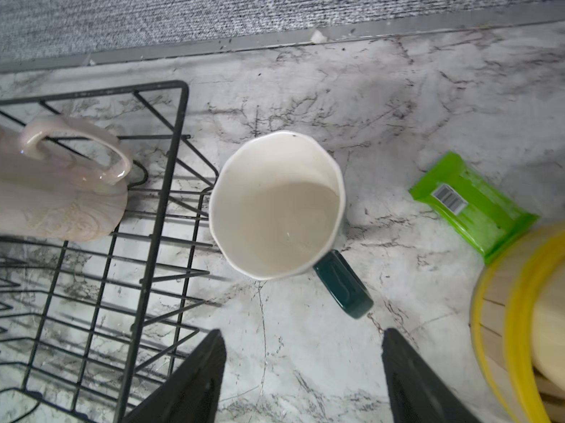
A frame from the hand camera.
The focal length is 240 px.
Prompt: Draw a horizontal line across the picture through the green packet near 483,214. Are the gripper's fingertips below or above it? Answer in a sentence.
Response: In the picture, the gripper's fingertips are below the green packet near 483,214.

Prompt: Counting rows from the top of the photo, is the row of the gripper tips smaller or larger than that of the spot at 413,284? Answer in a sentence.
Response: The row number is larger for the gripper tips.

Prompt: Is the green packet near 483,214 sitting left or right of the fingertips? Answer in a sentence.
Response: I'd say right.

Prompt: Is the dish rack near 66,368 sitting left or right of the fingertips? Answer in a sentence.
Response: I'd say left.

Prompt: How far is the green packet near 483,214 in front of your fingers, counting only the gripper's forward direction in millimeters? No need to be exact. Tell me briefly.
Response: Still 110 millimeters.

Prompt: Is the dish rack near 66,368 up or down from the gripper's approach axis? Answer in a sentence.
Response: Go down.

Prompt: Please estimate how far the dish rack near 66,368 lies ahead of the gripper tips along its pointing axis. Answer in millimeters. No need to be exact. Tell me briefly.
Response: 113 millimeters ahead.

